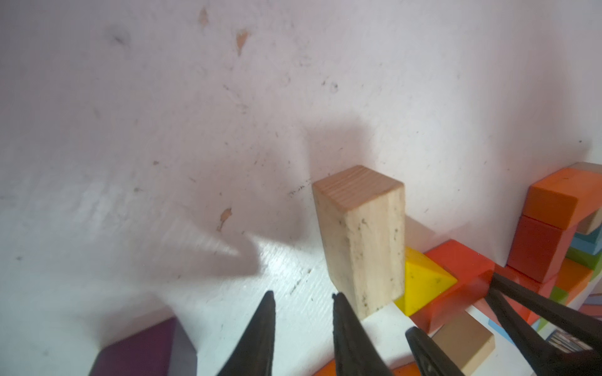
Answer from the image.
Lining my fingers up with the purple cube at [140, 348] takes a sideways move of 6.5 centimetres to the left.
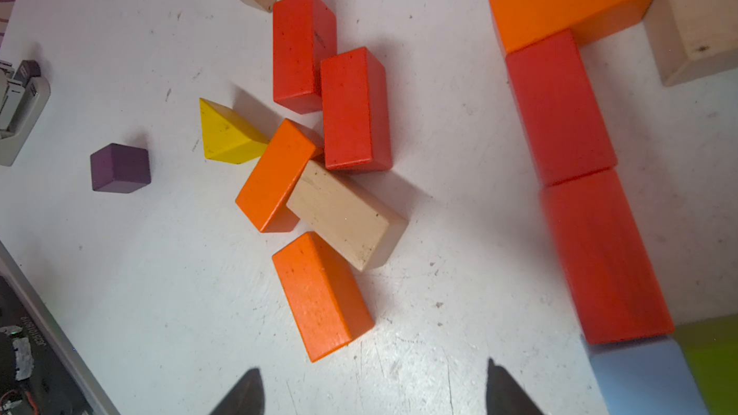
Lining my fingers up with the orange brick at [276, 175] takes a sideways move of 6.3 centimetres to the left.
